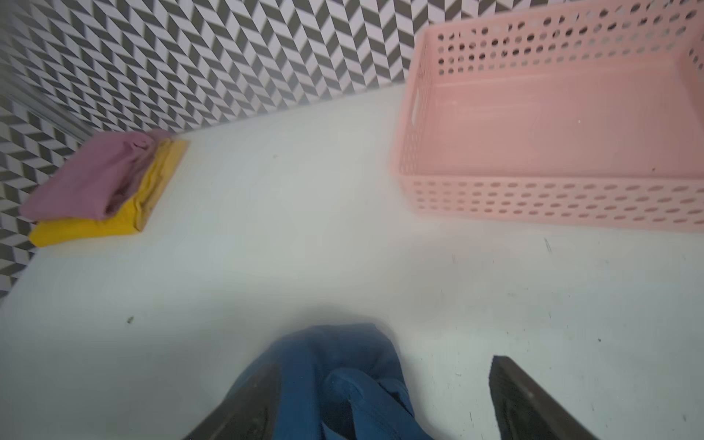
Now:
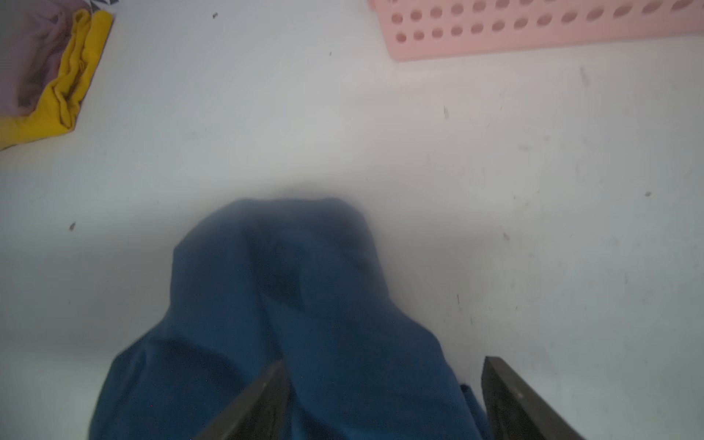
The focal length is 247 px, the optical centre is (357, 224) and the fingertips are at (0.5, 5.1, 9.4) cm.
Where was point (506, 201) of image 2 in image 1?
[499, 334]
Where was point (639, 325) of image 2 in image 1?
out of view
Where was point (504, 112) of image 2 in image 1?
[496, 265]
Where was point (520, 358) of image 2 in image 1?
out of view
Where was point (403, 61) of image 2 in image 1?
[421, 212]
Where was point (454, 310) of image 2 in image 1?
[467, 426]
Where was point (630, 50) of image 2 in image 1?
[579, 233]
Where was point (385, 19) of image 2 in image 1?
[408, 184]
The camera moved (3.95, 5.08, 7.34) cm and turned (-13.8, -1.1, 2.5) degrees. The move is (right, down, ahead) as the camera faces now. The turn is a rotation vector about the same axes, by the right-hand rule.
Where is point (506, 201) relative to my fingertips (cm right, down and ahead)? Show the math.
Same point in image 1: (499, 334)
Lens distortion: small, but non-square pixels can throw off triangulation
Depth ~ 17.5 cm
Right of the camera = (x - centre x) * depth / focal length = (506 - 357) * 17.5 / 247 = 10.6 cm
Down from the camera = (y - centre y) * depth / focal length = (201 - 224) * 17.5 / 247 = -1.6 cm
From the fingertips = (right, down, depth) - fingertips = (10.6, -1.6, 17.5) - (0.5, 5.1, 9.4) = (10.1, -6.7, 8.1) cm
Between the fingers? no
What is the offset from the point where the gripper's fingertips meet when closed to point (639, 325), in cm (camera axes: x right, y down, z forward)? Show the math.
Same point in image 1: out of view, so can't triangulate
Depth ~ 14.0 cm
Right of the camera ~ 16.1 cm
Down from the camera ~ 5.3 cm
From the fingertips = (right, down, depth) - fingertips = (16.1, 5.3, 14.0) - (0.5, 5.1, 9.4) = (15.6, 0.2, 4.6) cm
Between the fingers? no
